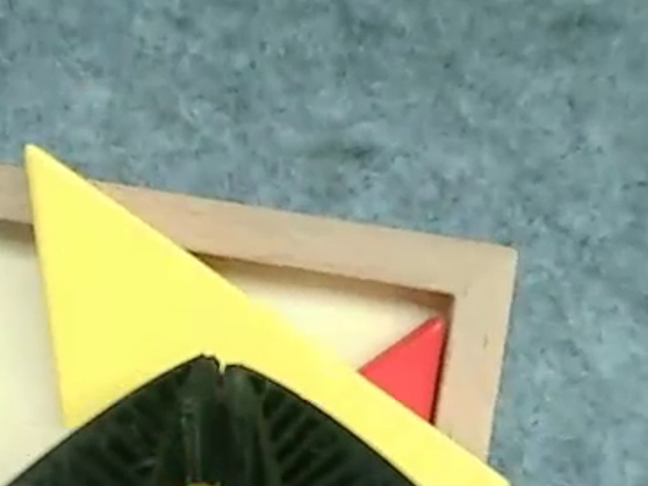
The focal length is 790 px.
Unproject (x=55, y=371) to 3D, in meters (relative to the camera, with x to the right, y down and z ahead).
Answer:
(-0.049, 0.023, 0.142)

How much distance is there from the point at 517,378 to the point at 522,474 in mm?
17

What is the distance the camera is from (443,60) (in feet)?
0.487

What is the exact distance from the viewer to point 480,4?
149 millimetres

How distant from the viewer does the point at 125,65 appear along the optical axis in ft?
0.489

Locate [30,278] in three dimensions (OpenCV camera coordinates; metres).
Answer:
(-0.054, 0.006, 0.143)

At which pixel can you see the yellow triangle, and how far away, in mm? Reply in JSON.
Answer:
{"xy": [134, 304], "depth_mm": 130}

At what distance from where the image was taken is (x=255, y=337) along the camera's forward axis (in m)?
0.130

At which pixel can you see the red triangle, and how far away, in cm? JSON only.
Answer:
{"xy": [404, 369], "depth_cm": 13.5}

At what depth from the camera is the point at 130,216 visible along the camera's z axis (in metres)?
0.130

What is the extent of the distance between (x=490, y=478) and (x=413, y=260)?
0.121 feet

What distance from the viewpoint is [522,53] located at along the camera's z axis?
0.148 metres

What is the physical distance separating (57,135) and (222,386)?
0.209 feet

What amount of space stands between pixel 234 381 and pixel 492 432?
0.053 meters

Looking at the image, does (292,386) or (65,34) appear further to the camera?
(65,34)

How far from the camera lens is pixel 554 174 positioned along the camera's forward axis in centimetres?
14.7

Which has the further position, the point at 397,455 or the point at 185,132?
the point at 185,132

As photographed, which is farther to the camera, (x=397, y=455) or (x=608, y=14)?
(x=608, y=14)

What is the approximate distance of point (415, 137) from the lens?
0.147 m
